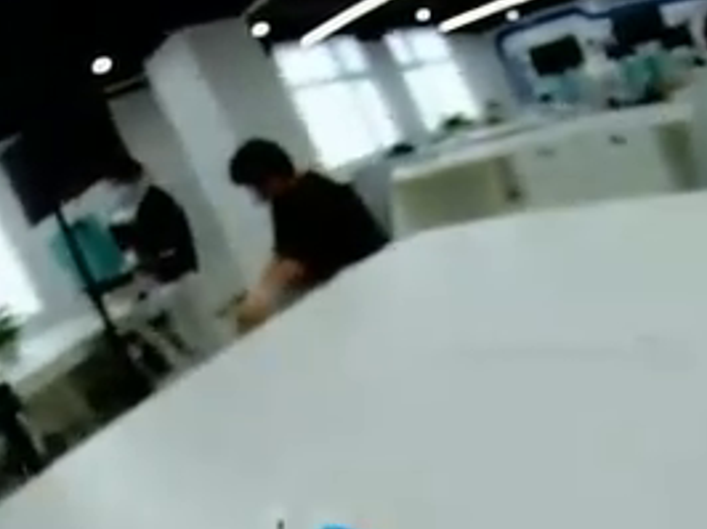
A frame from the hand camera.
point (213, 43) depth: 3.680m
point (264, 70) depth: 3.934m
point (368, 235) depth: 2.068m
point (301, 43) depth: 4.932m
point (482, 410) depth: 0.431m
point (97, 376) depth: 2.350m
